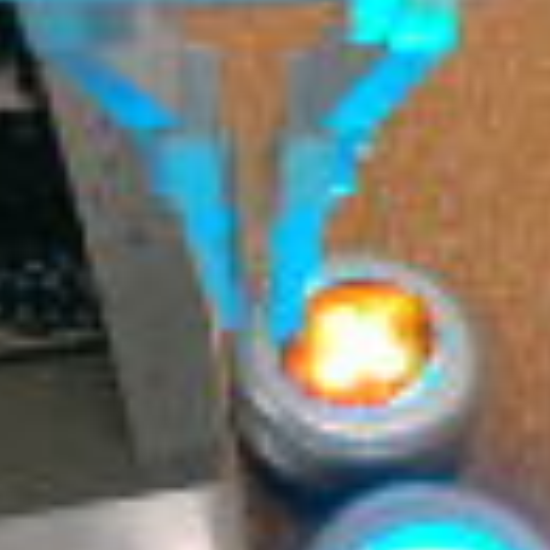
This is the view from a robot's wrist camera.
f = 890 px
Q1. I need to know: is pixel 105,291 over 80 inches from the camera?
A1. No

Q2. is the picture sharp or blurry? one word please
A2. blurry

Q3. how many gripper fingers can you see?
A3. two fingers

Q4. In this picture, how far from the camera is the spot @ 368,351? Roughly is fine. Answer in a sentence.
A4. That's 9 inches.

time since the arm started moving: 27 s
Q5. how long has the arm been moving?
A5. 27 seconds

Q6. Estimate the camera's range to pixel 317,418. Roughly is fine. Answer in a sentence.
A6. I'd estimate 9 inches.

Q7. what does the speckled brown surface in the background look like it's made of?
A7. it looks like it's made of cork or particle board.

